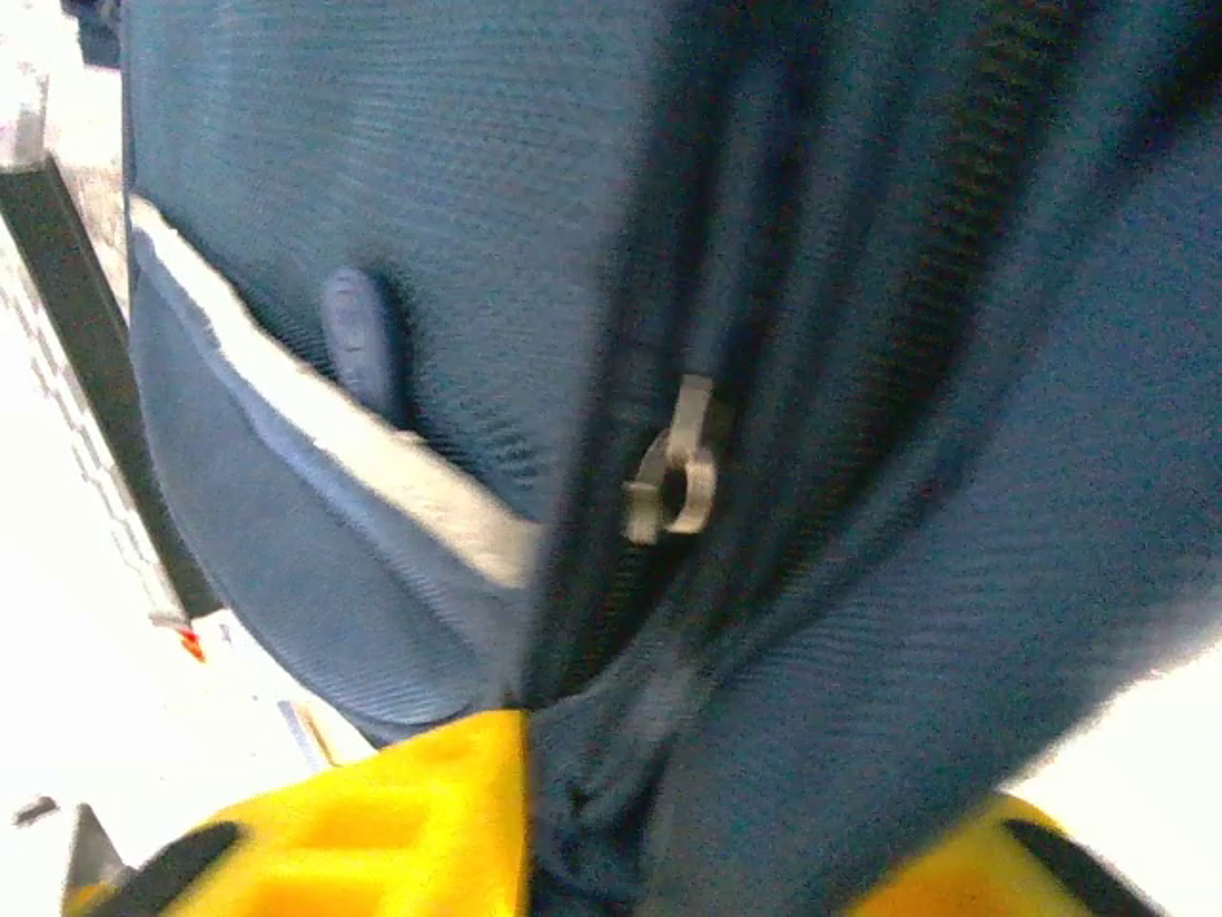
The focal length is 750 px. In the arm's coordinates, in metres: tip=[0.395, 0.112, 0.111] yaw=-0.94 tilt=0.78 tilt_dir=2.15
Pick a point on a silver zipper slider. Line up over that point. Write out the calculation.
Silver zipper slider: pixel (671, 480)
Going straight down, the gripper lands at: (934, 499)
Offset right in the picture ~ 0.005 m (measured in the arm's xy plane; from this camera angle, the point appears left of the landing spot)
Offset up in the picture ~ 0.035 m
Picture right, in the arm's axes = (cos(yaw), sin(yaw)) = (cos(-0.94), sin(-0.94)) = (0.590, -0.808)
Picture up, in the arm's axes = (-sin(yaw), cos(yaw)) = (0.808, 0.590)
Move = offset right * picture right + offset up * picture up = 0.005 * (0.590, -0.808) + 0.035 * (0.808, 0.590) = (0.031, 0.017) m
Goal = tip + move = (0.395, 0.112) + (0.031, 0.017) = (0.426, 0.129) m
Length of the move = sqrt(0.031**2 + 0.017**2) = 0.035 m
Lined up to begin with (within 0.02 m)? 0.035 >= 0.02, so no
